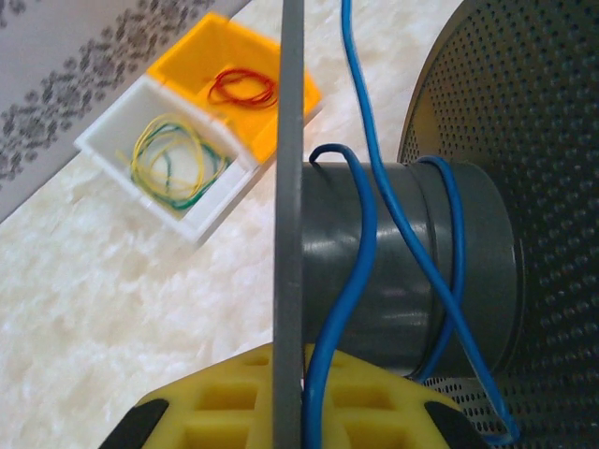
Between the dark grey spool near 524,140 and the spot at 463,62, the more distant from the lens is the spot at 463,62.
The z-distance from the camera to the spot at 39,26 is 40.1 centimetres.
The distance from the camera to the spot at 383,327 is 11.2 centimetres.
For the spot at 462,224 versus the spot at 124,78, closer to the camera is the spot at 462,224.
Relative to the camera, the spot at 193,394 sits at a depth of 6.6 centimetres.
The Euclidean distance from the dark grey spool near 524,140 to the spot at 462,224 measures 2.9 centimetres.
